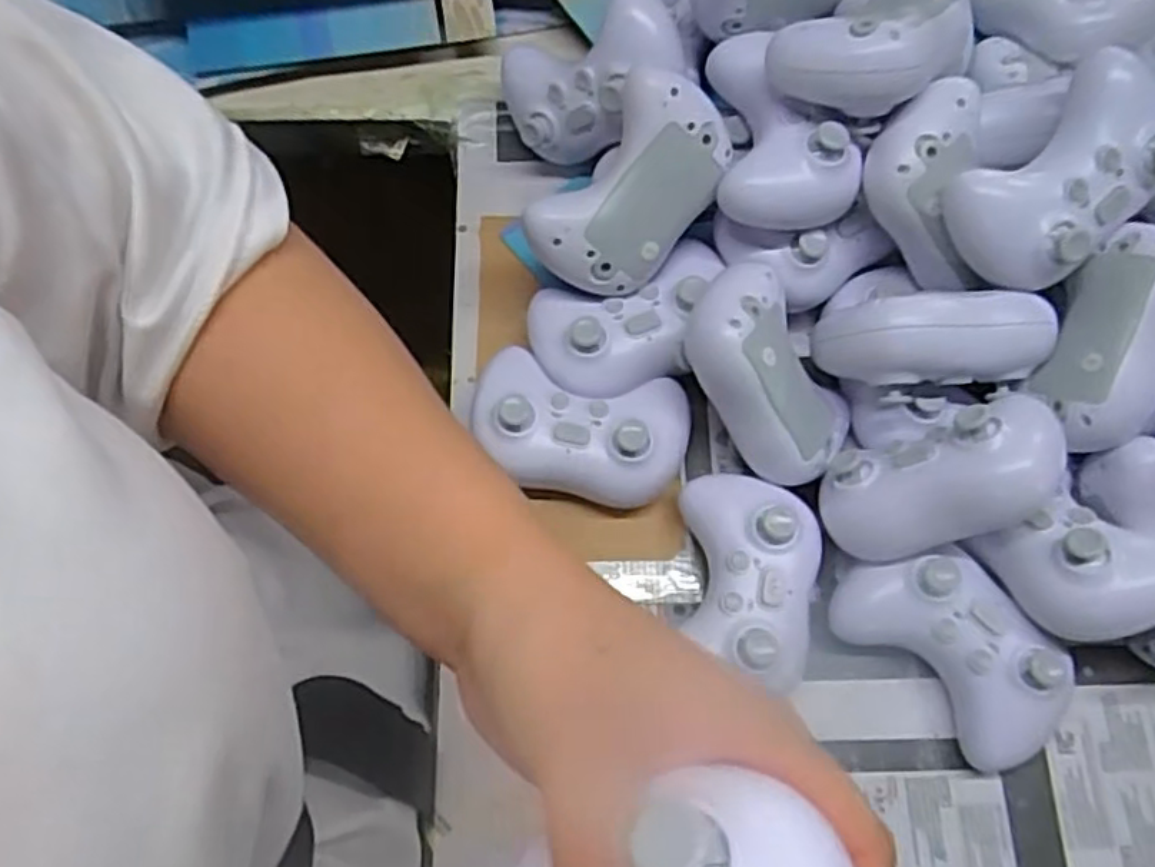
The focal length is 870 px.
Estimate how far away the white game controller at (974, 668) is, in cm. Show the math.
Endpoints: (845, 568), (1038, 752)
Real span ≈ 12.8 cm
Apparent span = √((1038 - 845)² + (752 - 568)²) = 267 px
Distance = focal length · real span / apparent span = 870 · 12.8 / 267 = 41.7 cm
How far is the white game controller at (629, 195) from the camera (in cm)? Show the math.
Endpoints: (704, 92), (562, 280)
Real span ≈ 12.1 cm
Apparent span = √((704 - 562)² + (280 - 92)²) = 236 px
Distance = focal length · real span / apparent span = 870 · 12.1 / 236 = 44.6 cm
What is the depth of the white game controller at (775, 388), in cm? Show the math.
Endpoints: (714, 279), (820, 476)
Real span ≈ 11.1 cm
Apparent span = √((820 - 714)² + (476 - 279)²) = 224 px
Distance = focal length · real span / apparent span = 870 · 11.1 / 224 = 43.1 cm
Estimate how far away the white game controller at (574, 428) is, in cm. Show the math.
Endpoints: (471, 407), (686, 451)
Real span ≈ 11.1 cm
Apparent span = √((686 - 471)² + (451 - 407)²) = 219 px
Distance = focal length · real span / apparent span = 870 · 11.1 / 219 = 44.1 cm
